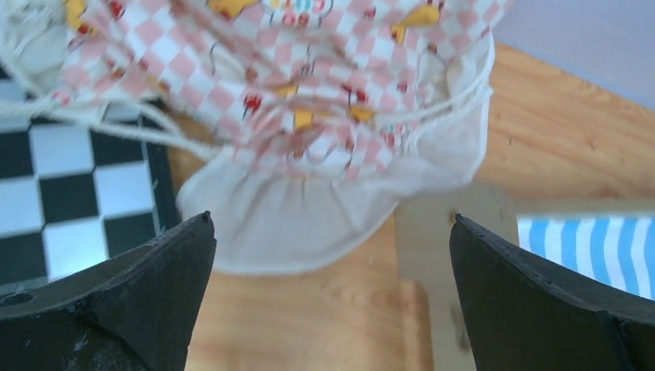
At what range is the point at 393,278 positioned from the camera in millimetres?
400

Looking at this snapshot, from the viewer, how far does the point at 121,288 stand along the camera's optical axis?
0.085 m

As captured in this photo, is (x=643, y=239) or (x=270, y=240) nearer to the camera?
(x=270, y=240)

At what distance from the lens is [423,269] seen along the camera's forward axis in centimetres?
36.1

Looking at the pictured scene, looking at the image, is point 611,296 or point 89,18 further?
point 89,18

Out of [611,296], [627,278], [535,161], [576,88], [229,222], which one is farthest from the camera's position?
[576,88]

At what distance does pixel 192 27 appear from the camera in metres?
0.286

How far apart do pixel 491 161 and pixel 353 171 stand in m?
0.199

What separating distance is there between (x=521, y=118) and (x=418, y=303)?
0.259 metres

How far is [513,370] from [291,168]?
9.68 inches

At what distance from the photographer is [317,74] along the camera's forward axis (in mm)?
325

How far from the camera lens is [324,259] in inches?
14.62

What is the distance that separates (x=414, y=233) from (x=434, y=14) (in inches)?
7.42

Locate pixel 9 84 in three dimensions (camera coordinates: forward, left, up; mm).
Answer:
(289, 224, 71)

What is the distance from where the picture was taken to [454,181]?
416 millimetres

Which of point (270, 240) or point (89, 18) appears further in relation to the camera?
point (270, 240)

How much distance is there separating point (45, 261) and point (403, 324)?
0.300 m

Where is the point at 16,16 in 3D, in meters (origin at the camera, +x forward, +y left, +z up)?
(0.283, 0.216, 0.117)

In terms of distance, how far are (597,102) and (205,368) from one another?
1.858 feet

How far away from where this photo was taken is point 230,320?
0.347m

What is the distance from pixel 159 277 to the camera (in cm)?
10.3

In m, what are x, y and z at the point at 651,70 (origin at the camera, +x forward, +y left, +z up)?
(0.491, -0.402, 0.142)

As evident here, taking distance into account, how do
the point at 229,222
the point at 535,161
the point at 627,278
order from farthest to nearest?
the point at 535,161 > the point at 627,278 > the point at 229,222
